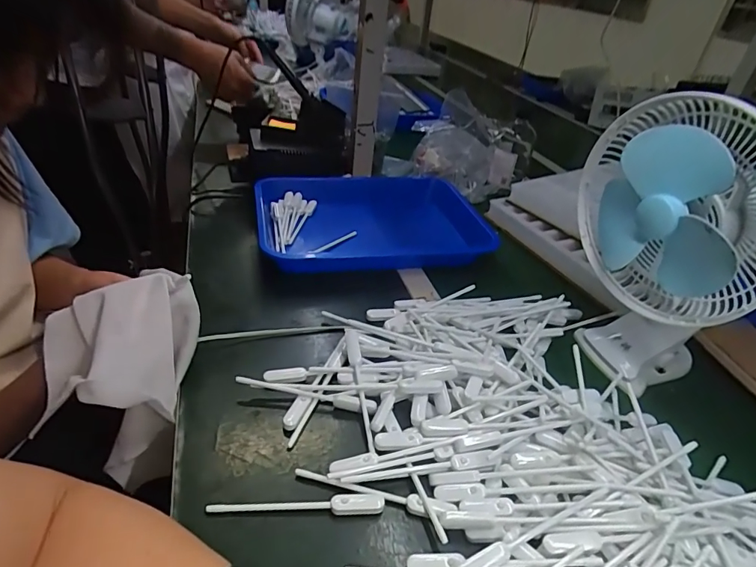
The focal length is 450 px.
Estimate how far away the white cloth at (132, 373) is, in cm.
43.8
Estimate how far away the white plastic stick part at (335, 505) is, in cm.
37.2
